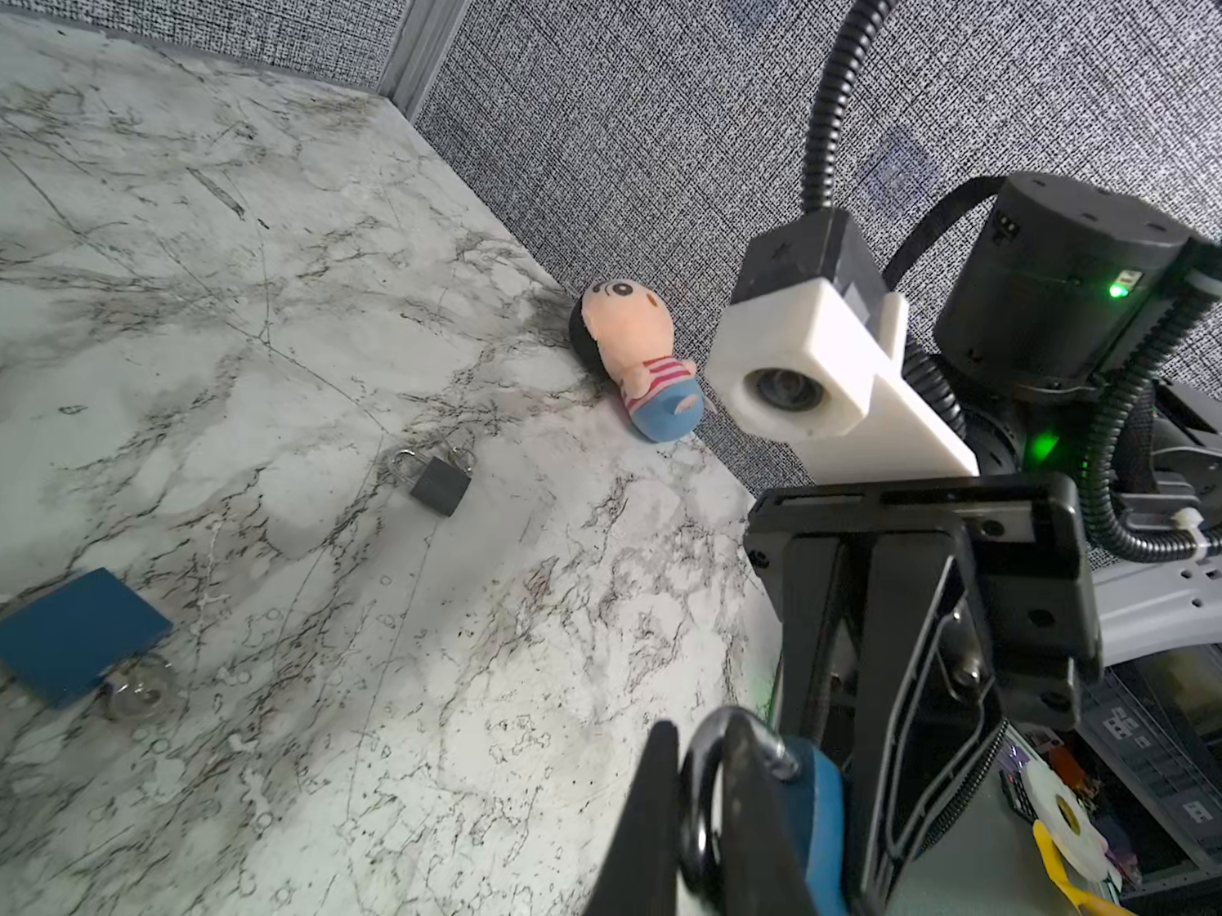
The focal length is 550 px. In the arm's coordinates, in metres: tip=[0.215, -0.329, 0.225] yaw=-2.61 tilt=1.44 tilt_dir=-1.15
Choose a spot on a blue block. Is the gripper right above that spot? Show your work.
Blue block: pixel (91, 624)
Where the gripper would land: (690, 755)
Error right in the image ≈ -0.122 m
Error up in the image ≈ 0.086 m
Image right, in the arm's axes = (cos(yaw), sin(yaw)) = (cos(-2.61), sin(-2.61)) = (-0.862, -0.507)
Image up, in the arm's axes = (-sin(yaw), cos(yaw)) = (0.507, -0.862)
Move = error right * image right + error up * image up = -0.122 * (-0.862, -0.507) + 0.086 * (0.507, -0.862) = (0.149, -0.012) m
New position = tip + move = (0.215, -0.329) + (0.149, -0.012) = (0.364, -0.341) m
Length of the move = sqrt(0.149^2 + (-0.012)^2) = 0.149 m
Lined up (within 0.02 m)? 0.149 >= 0.02, so no
